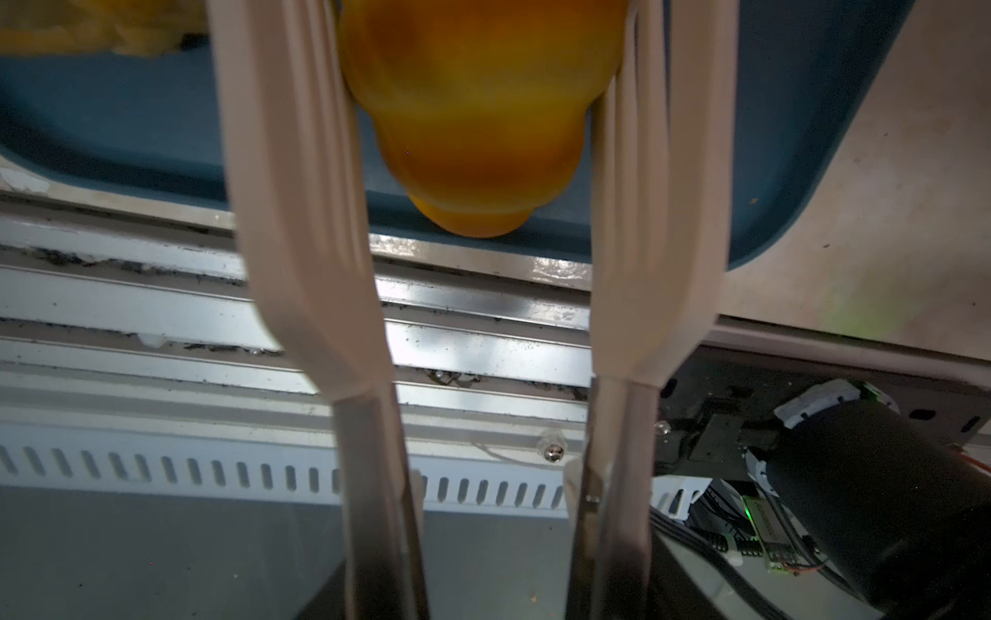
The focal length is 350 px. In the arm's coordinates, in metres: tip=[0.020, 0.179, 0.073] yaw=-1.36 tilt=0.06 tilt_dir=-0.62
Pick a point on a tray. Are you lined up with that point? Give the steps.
Tray: at (108, 121)
Where the gripper would land: (491, 355)
Error right in the picture ≈ -0.117 m
Error up in the picture ≈ 0.088 m
Picture right, in the arm's axes = (cos(yaw), sin(yaw)) = (cos(-1.36), sin(-1.36)) = (0.209, -0.978)
Picture up, in the arm's axes = (-sin(yaw), cos(yaw)) = (0.978, 0.209)
Move = error right × picture right + error up × picture up = -0.117 × (0.209, -0.978) + 0.088 × (0.978, 0.209) = (0.062, 0.133) m
Goal = tip + move = (0.020, 0.179) + (0.062, 0.133) = (0.082, 0.312) m
Distance to move = √(0.062² + 0.133²) = 0.147 m
Lined up (within 0.02 m)? 0.147 ≥ 0.02, so no
